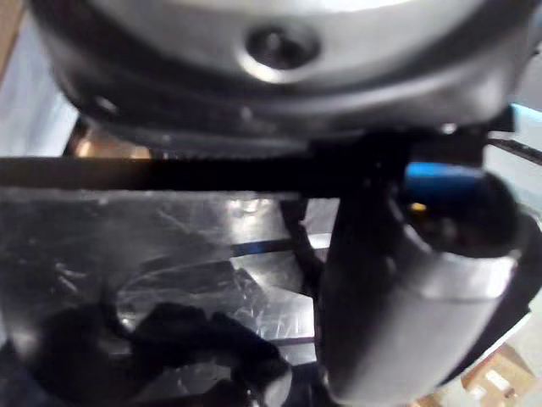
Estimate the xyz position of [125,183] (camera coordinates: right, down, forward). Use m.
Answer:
(-0.042, -0.009, 0.068)

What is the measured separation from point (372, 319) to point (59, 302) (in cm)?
11.0

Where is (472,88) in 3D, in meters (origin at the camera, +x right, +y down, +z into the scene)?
(0.036, -0.024, 0.048)

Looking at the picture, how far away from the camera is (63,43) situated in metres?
0.046

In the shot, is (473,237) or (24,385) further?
(24,385)

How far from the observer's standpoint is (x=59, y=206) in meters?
0.077

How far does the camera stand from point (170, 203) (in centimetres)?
8.1

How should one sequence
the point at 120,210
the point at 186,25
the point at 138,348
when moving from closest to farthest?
the point at 186,25 → the point at 120,210 → the point at 138,348

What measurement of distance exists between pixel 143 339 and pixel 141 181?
0.074 meters

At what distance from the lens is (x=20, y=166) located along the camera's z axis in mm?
69

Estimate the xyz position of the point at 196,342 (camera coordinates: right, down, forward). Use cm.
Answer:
(-3.7, 5.5, 10.9)

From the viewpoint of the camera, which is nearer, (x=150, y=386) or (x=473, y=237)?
(x=473, y=237)

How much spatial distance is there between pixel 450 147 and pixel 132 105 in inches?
2.64

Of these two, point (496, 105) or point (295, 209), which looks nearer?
point (496, 105)

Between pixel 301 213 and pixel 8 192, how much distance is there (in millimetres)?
87

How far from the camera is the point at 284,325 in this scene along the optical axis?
0.114 m

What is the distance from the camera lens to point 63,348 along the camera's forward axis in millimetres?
99

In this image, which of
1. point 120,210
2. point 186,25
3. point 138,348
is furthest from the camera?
point 138,348

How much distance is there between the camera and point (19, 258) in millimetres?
83

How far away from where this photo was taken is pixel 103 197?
69mm

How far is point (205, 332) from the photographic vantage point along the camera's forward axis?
0.108m

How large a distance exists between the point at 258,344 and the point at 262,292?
0.027 metres

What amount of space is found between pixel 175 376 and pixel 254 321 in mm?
41
